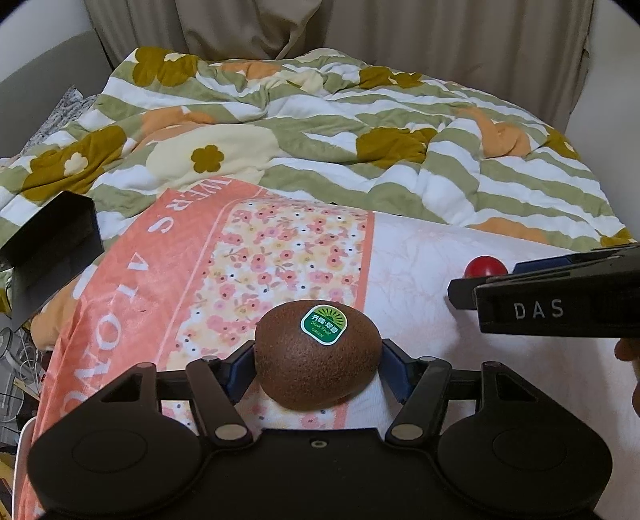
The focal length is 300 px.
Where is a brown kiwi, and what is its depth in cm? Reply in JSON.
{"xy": [301, 373], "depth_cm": 12.0}
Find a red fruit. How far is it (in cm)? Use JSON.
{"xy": [483, 266], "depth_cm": 17.0}
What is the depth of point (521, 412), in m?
0.059
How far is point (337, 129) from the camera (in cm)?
59.5
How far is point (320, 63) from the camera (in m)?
0.827
